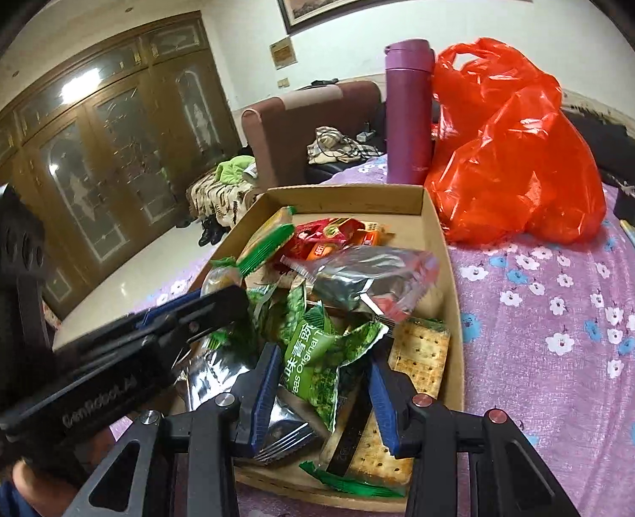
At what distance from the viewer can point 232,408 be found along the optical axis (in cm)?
7.0

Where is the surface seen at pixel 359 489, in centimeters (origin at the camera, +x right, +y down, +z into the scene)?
(2.1, 11.4, 9.0)

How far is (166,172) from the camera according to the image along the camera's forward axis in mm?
2567

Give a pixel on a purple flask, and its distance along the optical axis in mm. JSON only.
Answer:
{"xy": [409, 112], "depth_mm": 288}

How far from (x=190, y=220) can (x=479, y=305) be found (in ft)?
9.870

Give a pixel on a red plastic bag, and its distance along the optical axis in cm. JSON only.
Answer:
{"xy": [515, 159], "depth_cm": 18.5}

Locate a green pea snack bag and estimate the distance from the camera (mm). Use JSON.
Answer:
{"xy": [320, 358], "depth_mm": 105}

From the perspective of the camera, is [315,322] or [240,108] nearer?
[315,322]

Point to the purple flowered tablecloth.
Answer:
(558, 329)

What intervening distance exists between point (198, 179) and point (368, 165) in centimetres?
242.9

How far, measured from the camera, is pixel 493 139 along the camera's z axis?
189 mm

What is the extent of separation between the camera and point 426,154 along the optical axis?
31.5 cm

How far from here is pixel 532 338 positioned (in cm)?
14.2

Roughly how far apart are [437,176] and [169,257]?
7.948ft

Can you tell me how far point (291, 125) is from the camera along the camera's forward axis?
4.024 feet

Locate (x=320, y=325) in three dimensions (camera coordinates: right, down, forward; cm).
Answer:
(0.2, 3.3, 12.8)

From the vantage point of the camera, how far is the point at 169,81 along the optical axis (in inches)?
84.42

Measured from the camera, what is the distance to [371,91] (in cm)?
151.0

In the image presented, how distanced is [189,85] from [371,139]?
96.44 inches

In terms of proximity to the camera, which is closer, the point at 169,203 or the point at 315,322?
the point at 315,322

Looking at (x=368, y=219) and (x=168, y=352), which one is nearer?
(x=168, y=352)

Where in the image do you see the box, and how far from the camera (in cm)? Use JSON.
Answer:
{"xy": [449, 286], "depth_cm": 16.4}
